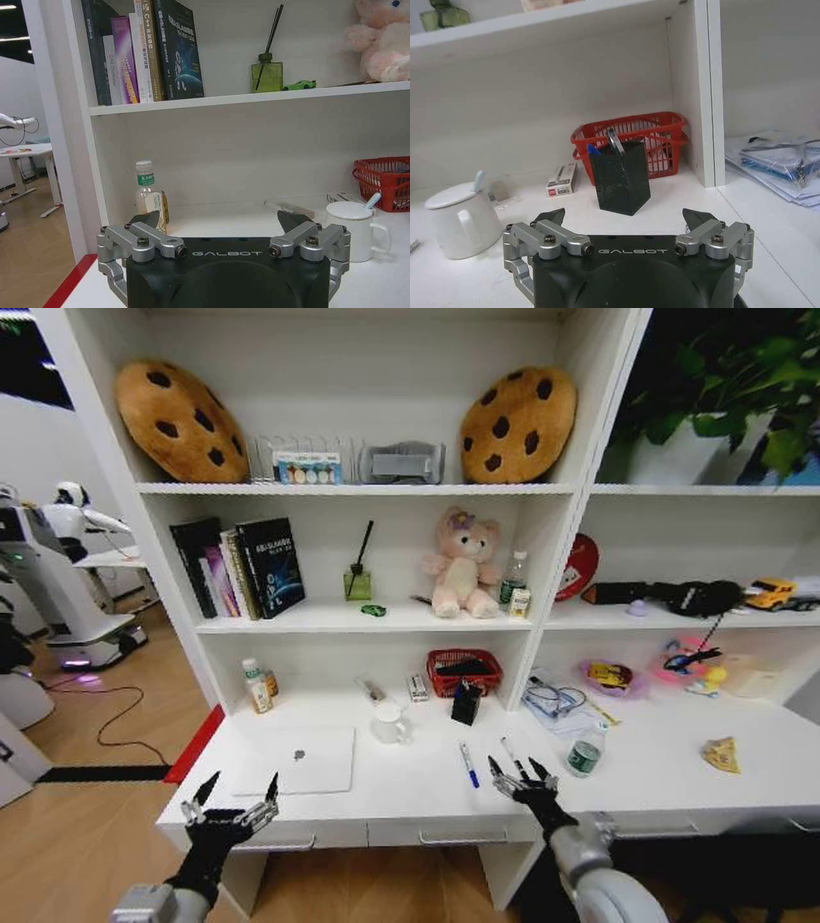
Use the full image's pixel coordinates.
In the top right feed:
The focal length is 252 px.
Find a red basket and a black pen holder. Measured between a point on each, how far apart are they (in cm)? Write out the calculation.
Red basket: at (656, 137), depth: about 49.6 cm
Black pen holder: at (619, 176), depth: about 41.0 cm
Gap across the image: about 10.3 cm
Depth gap = 49.6 - 41.0 = 8.6 cm
Distance = sqrt(gap across the image^2 + depth gap^2) = sqrt(10.3^2 + 8.6^2) = 13.4 cm
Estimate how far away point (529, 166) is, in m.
0.726
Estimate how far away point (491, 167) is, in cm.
73.2
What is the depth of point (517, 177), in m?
0.704
